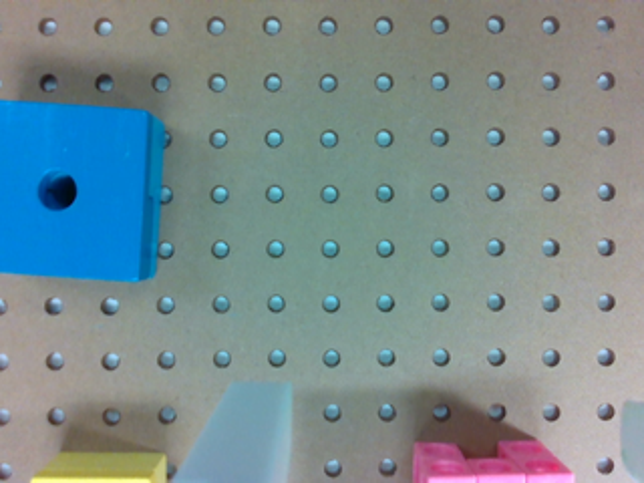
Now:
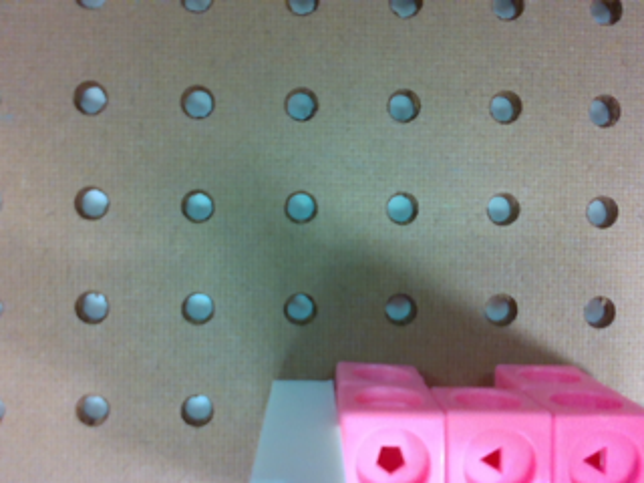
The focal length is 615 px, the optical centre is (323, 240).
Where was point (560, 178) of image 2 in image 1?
[527, 339]
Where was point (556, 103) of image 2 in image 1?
[524, 300]
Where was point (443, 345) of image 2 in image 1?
[465, 431]
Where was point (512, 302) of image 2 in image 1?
[503, 407]
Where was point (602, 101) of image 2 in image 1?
[550, 296]
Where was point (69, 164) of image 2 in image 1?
[265, 337]
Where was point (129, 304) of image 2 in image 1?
[296, 411]
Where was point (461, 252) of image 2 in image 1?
[474, 381]
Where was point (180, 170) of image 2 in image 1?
[322, 339]
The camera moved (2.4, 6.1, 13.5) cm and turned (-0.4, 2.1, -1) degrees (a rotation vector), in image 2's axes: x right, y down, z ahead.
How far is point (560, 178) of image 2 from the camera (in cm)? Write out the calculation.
Same point in image 1: (527, 339)
Lens distortion: small
With the camera's turn undone = (527, 339) rotated by (0.4, -2.1, 1) degrees = (500, 337)
Disparity in y = 337 - 178 = 159 px
Pixels from centre = 337 - 240 = 97 px
Depth = (focal length * move down - pixels from centre * move ahead) / disparity = (615 * 6.1 - 97 * 13.5) / 159 = (3751.5 - 1309.5) / 159 = 2442 / 159 = 15.4 cm
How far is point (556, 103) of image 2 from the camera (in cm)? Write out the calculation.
Same point in image 1: (524, 300)
Lens distortion: small
With the camera's turn undone = (524, 300) rotated by (0.4, -2.1, 1) degrees = (498, 298)
Disparity in y = 298 - 103 = 195 px
Pixels from centre = 298 - 240 = 58 px
Depth = (focal length * move down - pixels from centre * move ahead) / disparity = (615 * 6.1 - 58 * 13.5) / 195 = (3751.5 - 783) / 195 = 2968.5 / 195 = 15.2 cm
